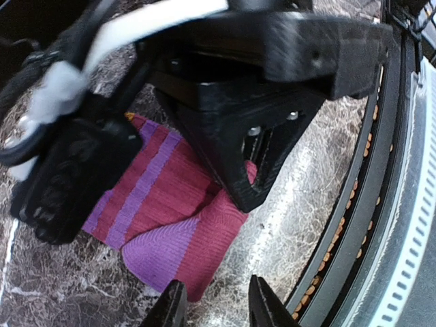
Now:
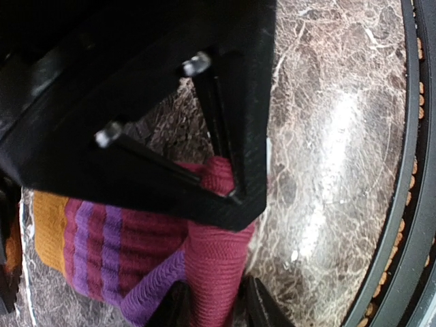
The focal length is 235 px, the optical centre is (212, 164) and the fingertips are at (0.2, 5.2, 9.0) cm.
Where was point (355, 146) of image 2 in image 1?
[318, 160]
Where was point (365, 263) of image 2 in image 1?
[316, 238]
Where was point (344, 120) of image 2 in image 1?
[314, 142]
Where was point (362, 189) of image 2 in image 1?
[318, 187]
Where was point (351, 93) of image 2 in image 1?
[321, 128]
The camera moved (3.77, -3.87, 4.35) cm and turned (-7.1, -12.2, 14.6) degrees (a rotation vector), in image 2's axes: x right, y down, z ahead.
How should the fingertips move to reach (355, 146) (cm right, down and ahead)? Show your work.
In image 1: (318, 160)
Lens distortion: significant, but it mostly cancels in the depth
Corrected for the turn = (318, 160) rotated by (7.1, 12.2, -14.6) degrees = (379, 91)
Parallax in y = 91 - 146 = -55 px
Pixels from centre = 91 - 164 = -73 px
Depth = (focal length * move down - pixels from centre * move ahead) / parallax = (235 * (-3.87) - (-73) * 4.35) / (-55) = (-909.45 - (-317.55)) / (-55) = -591.9 / (-55) = 10.8 cm
Right of the camera ~ 7.6 cm
Down from the camera ~ -0.9 cm
Offset = (right, down, depth) - fingertips = (7.6, -0.9, 10.8) - (0.2, 5.2, 9.0) = (7.4, -6.1, 1.8) cm
If I closed now, would that point be between the fingertips? no
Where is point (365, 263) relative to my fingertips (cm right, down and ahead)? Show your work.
In image 1: (316, 238)
Lens distortion: too large to triangulate
Depth by eye ~ 9.3 cm
Right of the camera ~ 7.7 cm
Down from the camera ~ 4.9 cm
Offset = (right, down, depth) - fingertips = (7.7, 4.9, 9.3) - (0.2, 5.2, 9.0) = (7.5, -0.3, 0.3) cm
If I closed now, would that point be between the fingertips? no
